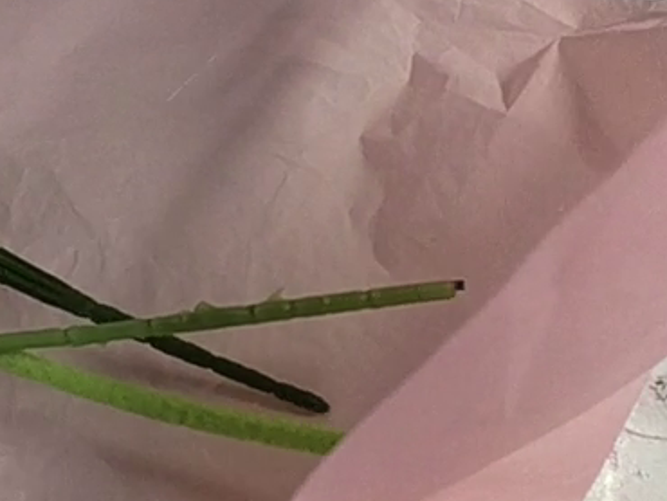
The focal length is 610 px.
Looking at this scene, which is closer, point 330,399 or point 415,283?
point 330,399

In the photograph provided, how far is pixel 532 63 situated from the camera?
0.272 m

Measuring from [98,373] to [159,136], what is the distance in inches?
3.99

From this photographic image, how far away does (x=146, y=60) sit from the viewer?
0.844 feet

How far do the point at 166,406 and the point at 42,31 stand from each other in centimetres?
20.5

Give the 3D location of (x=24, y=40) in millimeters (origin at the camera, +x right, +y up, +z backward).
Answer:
(-151, 104, -261)

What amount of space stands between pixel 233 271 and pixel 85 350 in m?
0.055

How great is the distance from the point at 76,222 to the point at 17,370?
2.31 inches

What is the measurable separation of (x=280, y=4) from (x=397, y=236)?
0.150 metres

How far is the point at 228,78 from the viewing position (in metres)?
0.255

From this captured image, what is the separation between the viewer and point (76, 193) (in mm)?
211

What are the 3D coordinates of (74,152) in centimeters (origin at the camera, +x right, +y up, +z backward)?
(-10.1, 3.9, -22.3)

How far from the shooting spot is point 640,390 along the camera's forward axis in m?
0.189

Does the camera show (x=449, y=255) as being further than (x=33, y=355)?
Yes

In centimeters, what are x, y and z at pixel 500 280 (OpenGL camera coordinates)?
(5.8, -1.0, -20.7)

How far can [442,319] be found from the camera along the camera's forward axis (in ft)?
0.643

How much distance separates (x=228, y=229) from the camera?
0.209m

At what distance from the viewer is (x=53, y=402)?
16.7 centimetres

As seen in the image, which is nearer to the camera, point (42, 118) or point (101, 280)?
point (101, 280)

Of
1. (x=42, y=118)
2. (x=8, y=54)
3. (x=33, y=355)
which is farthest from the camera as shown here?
(x=8, y=54)

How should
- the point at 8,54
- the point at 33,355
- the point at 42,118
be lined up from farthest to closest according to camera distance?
the point at 8,54 → the point at 42,118 → the point at 33,355

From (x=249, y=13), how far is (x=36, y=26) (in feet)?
0.357

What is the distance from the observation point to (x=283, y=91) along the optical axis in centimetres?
25.3
